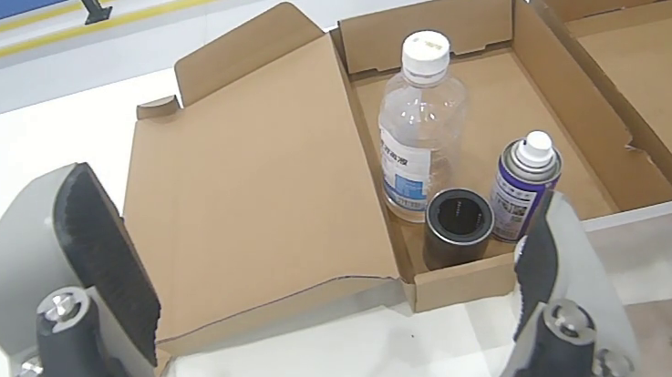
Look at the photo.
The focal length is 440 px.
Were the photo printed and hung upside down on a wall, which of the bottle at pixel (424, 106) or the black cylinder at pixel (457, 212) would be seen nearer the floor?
the bottle
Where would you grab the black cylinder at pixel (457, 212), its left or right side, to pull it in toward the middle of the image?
left
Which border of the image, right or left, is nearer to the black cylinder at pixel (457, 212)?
right
